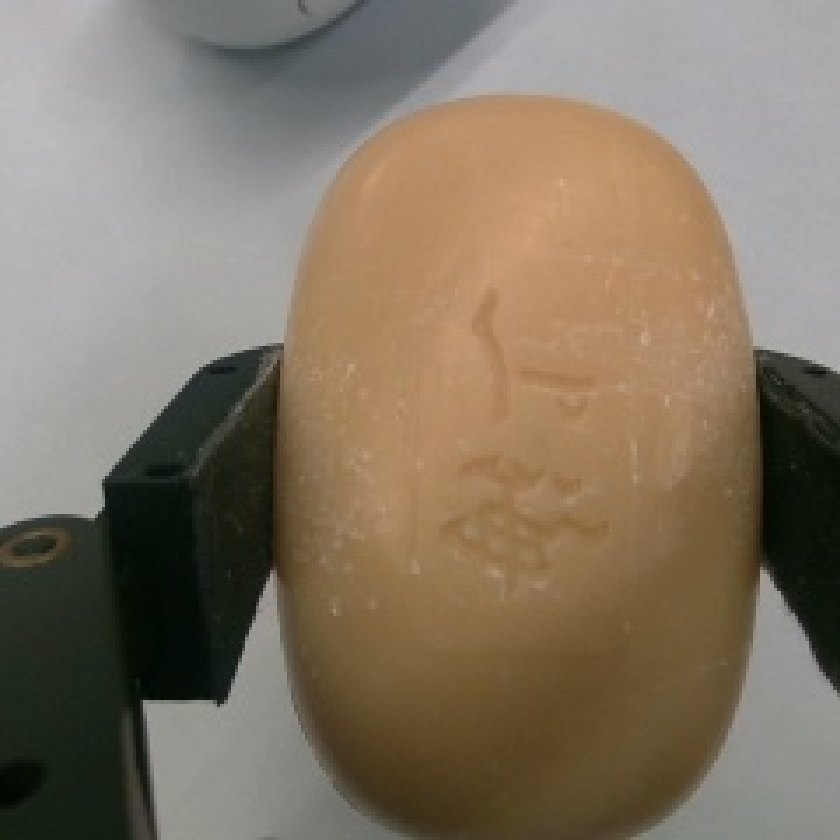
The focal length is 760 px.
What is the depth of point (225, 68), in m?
0.221
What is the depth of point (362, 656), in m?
0.075
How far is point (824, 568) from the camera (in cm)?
8.0
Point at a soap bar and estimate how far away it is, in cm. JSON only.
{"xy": [519, 446], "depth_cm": 7.4}
